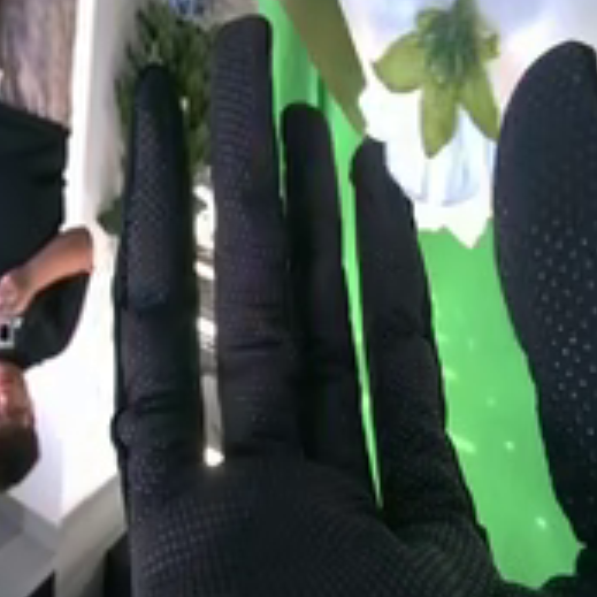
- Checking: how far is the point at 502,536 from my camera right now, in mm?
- 1128 mm
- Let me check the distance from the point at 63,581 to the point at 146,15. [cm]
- 243.1 cm
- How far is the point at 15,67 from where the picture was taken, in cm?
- 140.3 cm
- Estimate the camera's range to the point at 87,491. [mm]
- 3096 mm
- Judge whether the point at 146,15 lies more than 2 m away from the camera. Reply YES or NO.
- YES
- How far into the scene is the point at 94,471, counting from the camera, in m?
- 3.141 m
